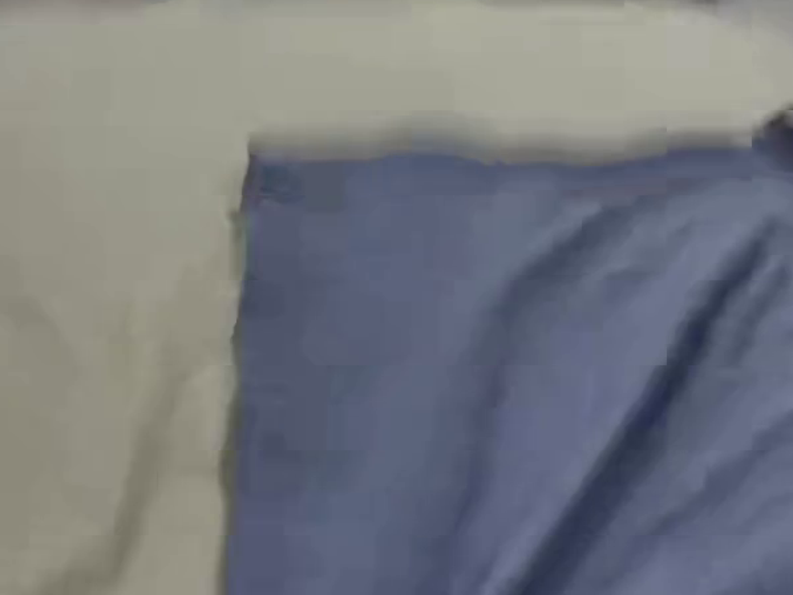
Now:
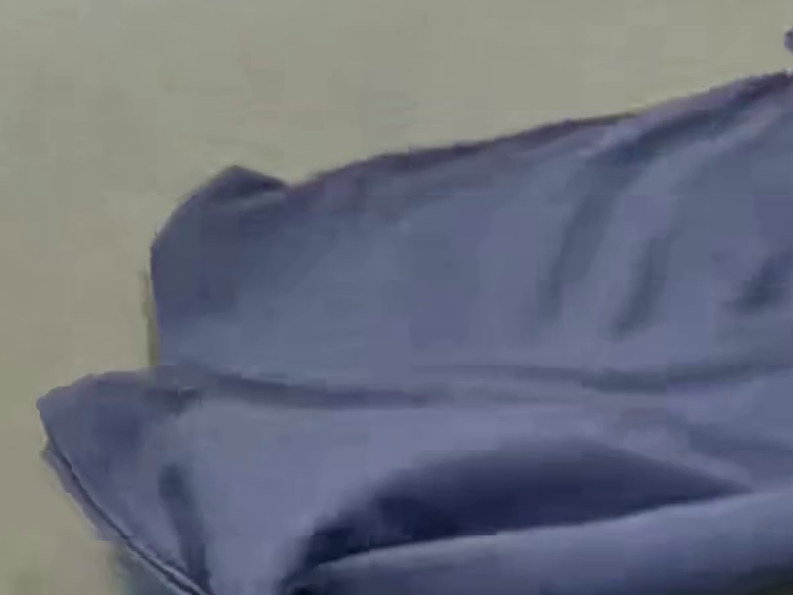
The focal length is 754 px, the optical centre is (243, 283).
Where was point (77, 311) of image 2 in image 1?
[174, 220]
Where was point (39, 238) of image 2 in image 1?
[144, 174]
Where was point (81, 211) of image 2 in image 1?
[182, 162]
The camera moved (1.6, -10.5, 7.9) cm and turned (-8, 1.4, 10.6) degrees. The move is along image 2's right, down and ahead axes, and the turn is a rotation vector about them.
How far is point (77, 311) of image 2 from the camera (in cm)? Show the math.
Match in image 1: (174, 220)
Lens distortion: small
With the camera's turn undone = (174, 220) rotated by (8, -1.4, -10.6) degrees = (133, 128)
Shift in y = 128 - 311 = -183 px
Pixels from centre = 128 - 283 = -155 px
Depth = (focal length × move down - pixels from centre × move ahead) / shift = (754 × (-10.5) - (-155) × 7.9) / (-183) = (-7917 - (-1224.5)) / (-183) = -6692.5 / (-183) = 36.6 cm
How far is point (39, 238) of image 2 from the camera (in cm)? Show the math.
Match in image 1: (144, 174)
Lens distortion: small
With the camera's turn undone = (144, 174) rotated by (8, -1.4, -10.6) degrees = (93, 86)
Shift in y = 86 - 238 = -152 px
Pixels from centre = 86 - 283 = -197 px
Depth = (focal length × move down - pixels from centre × move ahead) / shift = (754 × (-10.5) - (-197) × 7.9) / (-152) = (-7917 - (-1556.3)) / (-152) = -6360.7 / (-152) = 41.8 cm
